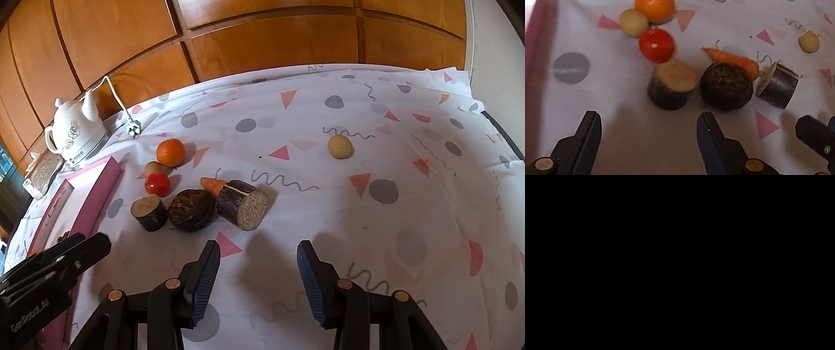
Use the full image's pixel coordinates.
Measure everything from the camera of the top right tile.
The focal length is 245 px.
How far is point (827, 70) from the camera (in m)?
0.247
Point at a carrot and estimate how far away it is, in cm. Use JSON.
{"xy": [734, 60], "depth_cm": 21.1}
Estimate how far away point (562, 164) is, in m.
0.077
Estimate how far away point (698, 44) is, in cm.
23.7
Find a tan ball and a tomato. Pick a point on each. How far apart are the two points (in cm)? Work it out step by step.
Tan ball: at (633, 22), depth ≈ 21.4 cm
Tomato: at (657, 45), depth ≈ 19.8 cm
Gap across the image ≈ 2.9 cm
Depth gap = 21.4 − 19.8 = 1.6 cm
Distance = √(gap across the image² + depth gap²) = √(2.9² + 1.6²) = 3.3 cm
